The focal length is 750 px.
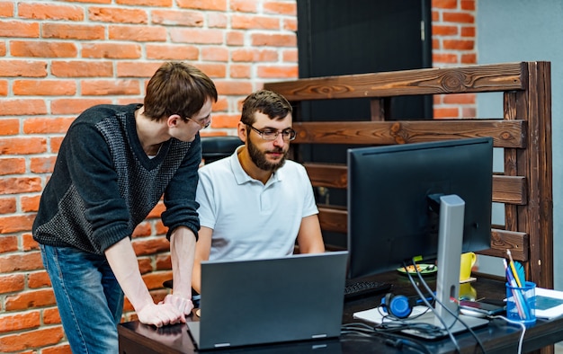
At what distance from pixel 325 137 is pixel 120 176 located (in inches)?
55.0

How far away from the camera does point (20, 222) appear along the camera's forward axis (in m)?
3.02

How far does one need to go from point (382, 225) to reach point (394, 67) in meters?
2.33

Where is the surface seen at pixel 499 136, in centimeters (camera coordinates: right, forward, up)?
(76, 262, 14)

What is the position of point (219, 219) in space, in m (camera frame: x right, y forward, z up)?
(-0.22, 2.64, -0.15)

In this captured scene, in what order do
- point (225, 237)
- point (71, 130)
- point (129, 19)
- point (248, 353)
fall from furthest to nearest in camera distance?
point (129, 19)
point (225, 237)
point (71, 130)
point (248, 353)

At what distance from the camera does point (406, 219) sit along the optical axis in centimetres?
188

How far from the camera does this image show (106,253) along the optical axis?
2.15m

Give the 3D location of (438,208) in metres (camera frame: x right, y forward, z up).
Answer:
(0.39, 1.88, -0.08)

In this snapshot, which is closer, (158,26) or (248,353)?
(248,353)

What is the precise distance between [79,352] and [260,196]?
809 mm

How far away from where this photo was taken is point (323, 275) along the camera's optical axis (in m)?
1.79

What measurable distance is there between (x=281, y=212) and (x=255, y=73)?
1160 millimetres

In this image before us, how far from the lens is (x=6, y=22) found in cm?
296

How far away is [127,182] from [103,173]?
155 millimetres

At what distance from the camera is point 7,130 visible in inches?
118

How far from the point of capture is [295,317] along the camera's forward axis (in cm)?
180

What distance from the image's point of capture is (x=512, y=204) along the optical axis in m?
2.62

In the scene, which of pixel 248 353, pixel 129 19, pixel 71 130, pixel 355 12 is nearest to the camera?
pixel 248 353

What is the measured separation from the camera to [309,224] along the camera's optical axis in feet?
9.07

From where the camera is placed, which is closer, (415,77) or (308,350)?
(308,350)

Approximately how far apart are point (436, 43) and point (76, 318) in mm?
2679
